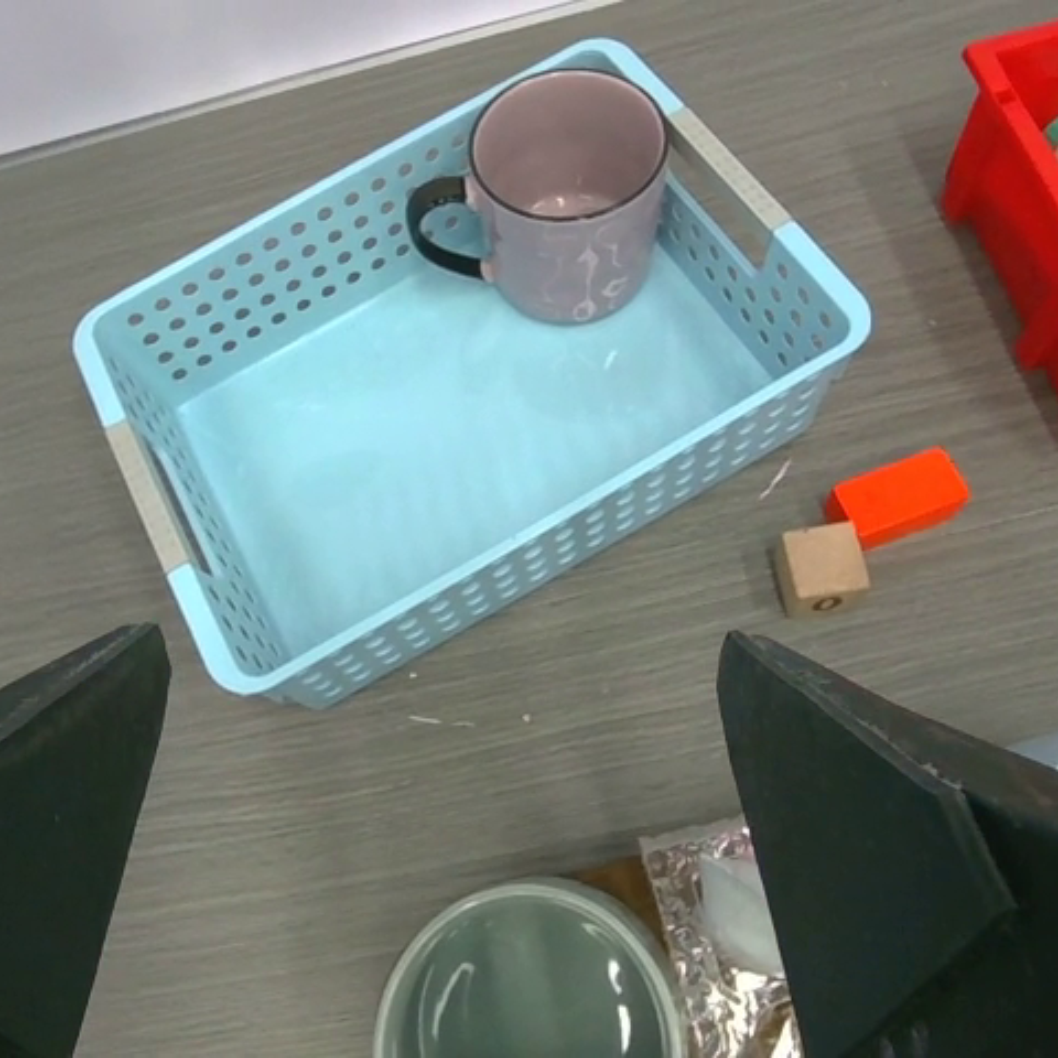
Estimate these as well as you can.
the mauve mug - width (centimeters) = 9.6
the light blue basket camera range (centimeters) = 48.1
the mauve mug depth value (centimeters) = 47.9
